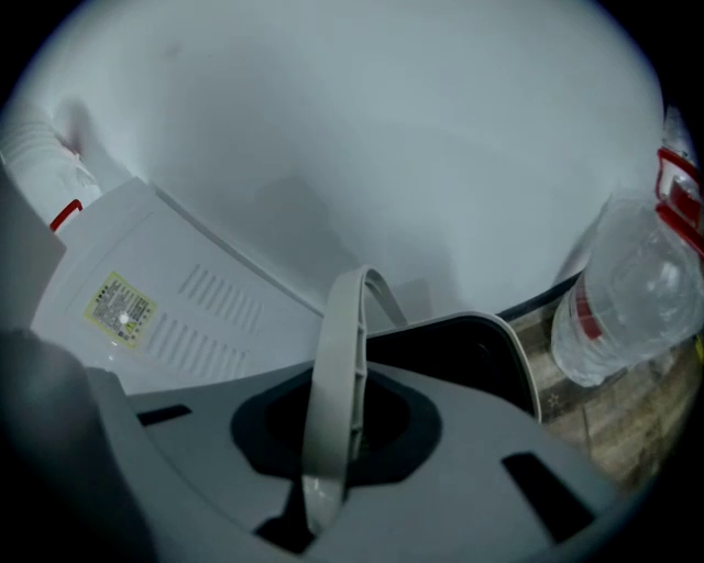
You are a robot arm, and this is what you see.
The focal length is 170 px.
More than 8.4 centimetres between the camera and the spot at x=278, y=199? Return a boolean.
True

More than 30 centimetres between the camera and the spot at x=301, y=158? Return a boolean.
False

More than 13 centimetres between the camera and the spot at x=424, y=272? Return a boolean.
True

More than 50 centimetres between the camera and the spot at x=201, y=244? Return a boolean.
False

